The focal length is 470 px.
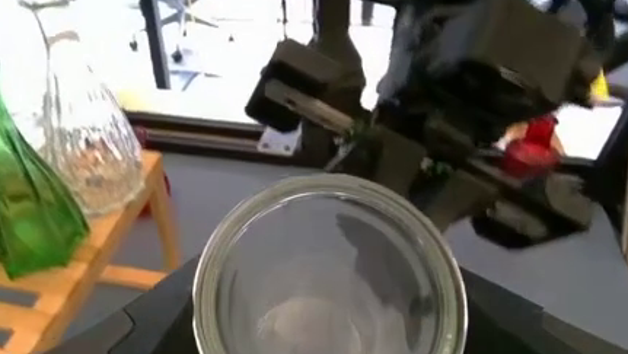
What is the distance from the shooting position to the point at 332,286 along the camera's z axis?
0.291 ft

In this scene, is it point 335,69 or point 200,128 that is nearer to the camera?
point 335,69

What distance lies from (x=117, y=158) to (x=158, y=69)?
2145mm

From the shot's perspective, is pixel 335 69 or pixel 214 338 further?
pixel 335 69

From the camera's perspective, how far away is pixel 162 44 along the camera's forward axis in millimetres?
2234

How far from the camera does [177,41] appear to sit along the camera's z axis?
2867mm

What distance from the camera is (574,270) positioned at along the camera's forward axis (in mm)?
535

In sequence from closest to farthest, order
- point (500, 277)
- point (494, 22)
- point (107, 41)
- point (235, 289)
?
point (235, 289) < point (494, 22) < point (500, 277) < point (107, 41)

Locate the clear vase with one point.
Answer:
(331, 306)

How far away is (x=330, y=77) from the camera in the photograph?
0.219m

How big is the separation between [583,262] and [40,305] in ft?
1.761

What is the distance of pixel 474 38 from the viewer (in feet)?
0.656

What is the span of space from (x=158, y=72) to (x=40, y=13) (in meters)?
2.181

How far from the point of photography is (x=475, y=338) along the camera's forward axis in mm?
79

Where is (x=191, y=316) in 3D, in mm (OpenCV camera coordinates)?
(-20, 23, 74)

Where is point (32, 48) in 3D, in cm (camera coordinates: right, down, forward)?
(-18.2, -8.3, 28.9)

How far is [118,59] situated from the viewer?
285.7 cm

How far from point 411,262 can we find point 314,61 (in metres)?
0.147
